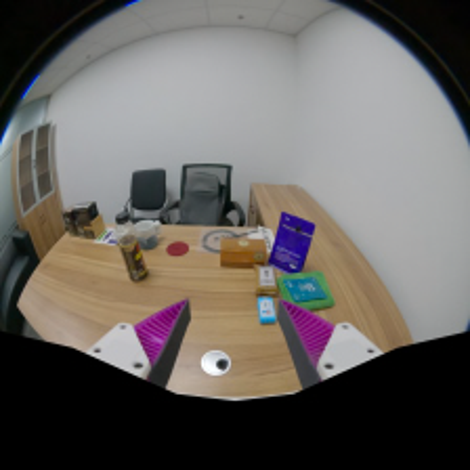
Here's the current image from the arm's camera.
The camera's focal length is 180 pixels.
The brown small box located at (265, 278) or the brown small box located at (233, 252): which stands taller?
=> the brown small box located at (233, 252)
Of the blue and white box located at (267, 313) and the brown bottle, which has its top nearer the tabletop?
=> the blue and white box
